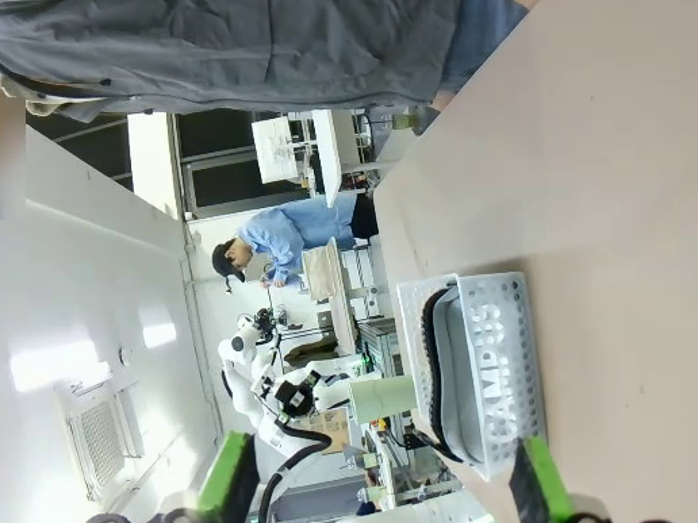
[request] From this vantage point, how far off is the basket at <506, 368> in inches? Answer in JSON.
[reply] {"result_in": 17.7}
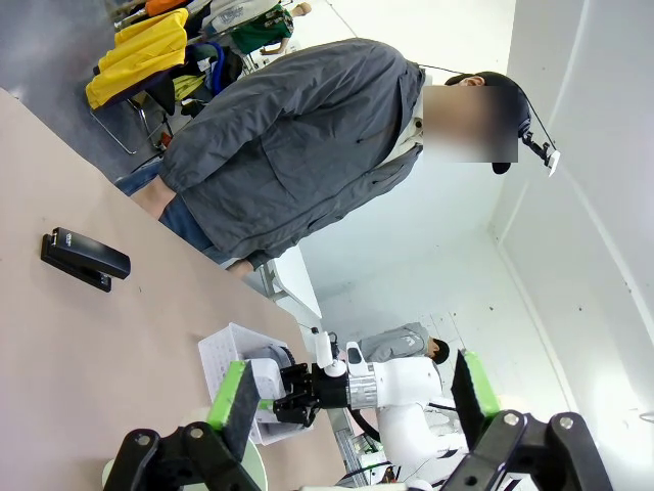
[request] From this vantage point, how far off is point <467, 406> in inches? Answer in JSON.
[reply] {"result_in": 4.4}
